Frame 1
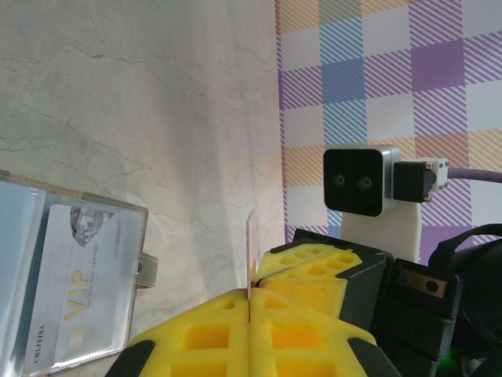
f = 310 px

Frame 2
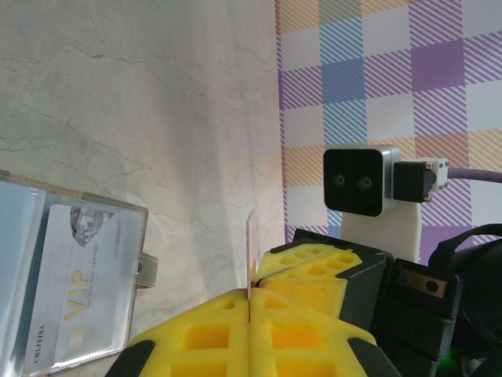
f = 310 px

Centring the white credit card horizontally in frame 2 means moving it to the right.
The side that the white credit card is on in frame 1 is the left.
